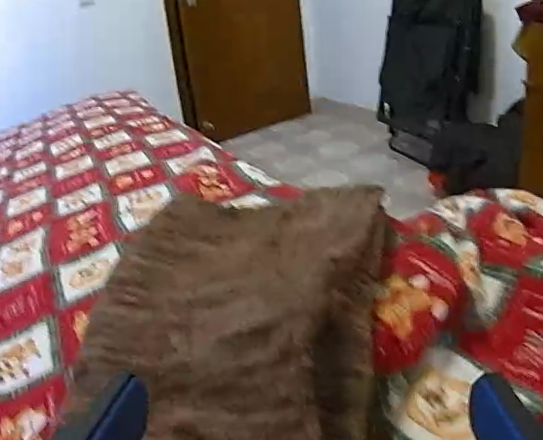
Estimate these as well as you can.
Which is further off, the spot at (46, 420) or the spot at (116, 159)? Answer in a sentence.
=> The spot at (116, 159) sits farther back.
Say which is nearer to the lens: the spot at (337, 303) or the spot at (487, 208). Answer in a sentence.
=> That would be the spot at (337, 303).
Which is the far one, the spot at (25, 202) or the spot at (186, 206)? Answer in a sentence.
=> The spot at (25, 202) is more distant.
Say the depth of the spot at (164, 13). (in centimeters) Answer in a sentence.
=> I'd say 243.8 cm.
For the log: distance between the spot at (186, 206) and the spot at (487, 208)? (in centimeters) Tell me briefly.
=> Roughly 28.1 cm in a straight line.
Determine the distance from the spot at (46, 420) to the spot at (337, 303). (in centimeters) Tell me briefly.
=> About 23.9 cm apart.
